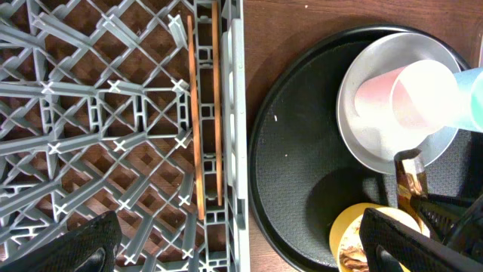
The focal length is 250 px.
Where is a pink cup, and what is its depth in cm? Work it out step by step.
Pixel: (403, 98)
Edges: (400, 127), (411, 63)
Size in pixels = √((411 - 400)² + (127 - 63)²) = 65 px
Real size ≈ 6.5 cm
Distance from the camera = focal length × real size / size in pixels = 250 × 6.5 / 65 = 25.0 cm
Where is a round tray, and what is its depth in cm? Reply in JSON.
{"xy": [311, 180], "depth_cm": 34.0}
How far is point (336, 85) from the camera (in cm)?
32.9
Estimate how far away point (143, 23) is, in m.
0.29
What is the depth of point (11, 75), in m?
0.26
